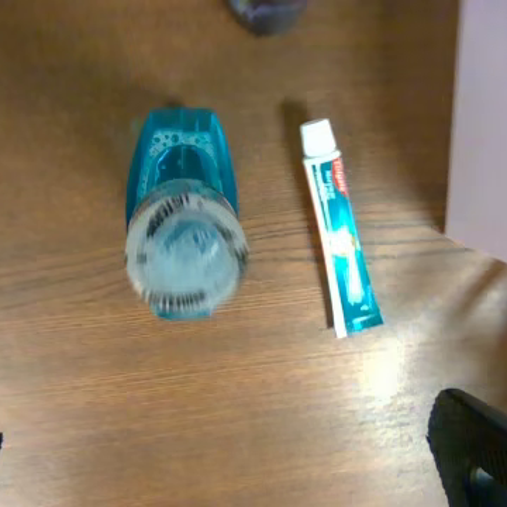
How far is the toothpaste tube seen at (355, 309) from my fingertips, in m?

0.229

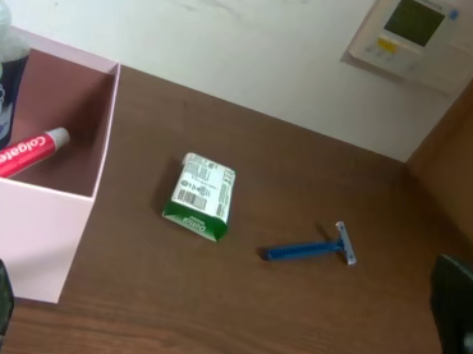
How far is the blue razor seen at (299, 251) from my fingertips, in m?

0.326

